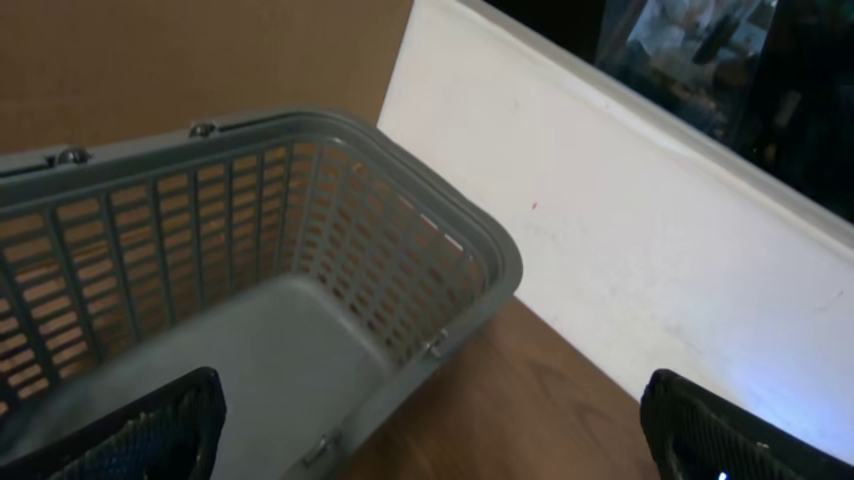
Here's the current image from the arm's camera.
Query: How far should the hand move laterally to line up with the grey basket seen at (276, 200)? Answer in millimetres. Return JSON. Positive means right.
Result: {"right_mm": -173}
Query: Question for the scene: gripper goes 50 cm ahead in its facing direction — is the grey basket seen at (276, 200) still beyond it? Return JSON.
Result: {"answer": false}
